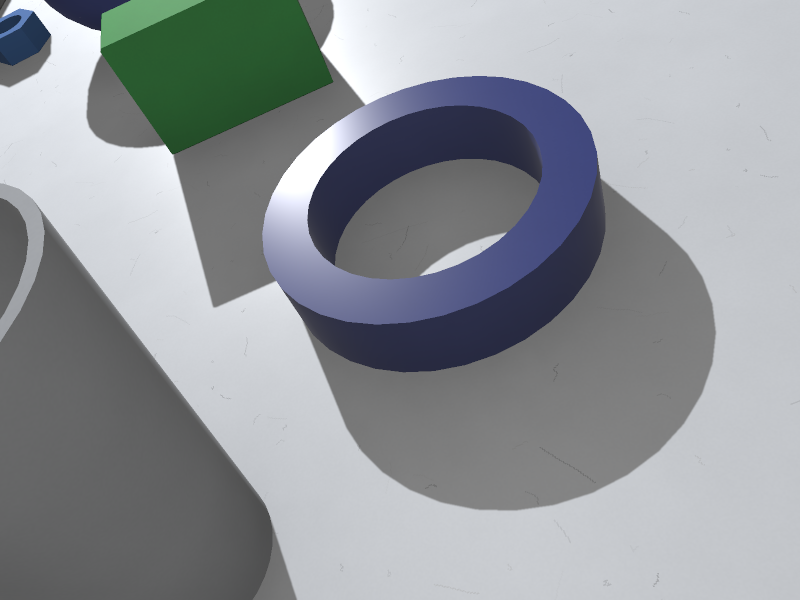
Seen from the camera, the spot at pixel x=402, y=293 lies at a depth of twenty centimetres.
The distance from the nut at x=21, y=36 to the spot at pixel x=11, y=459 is forty-one centimetres.
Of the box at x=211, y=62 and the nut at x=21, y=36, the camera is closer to the box.
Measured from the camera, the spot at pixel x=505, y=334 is twenty-one centimetres away.
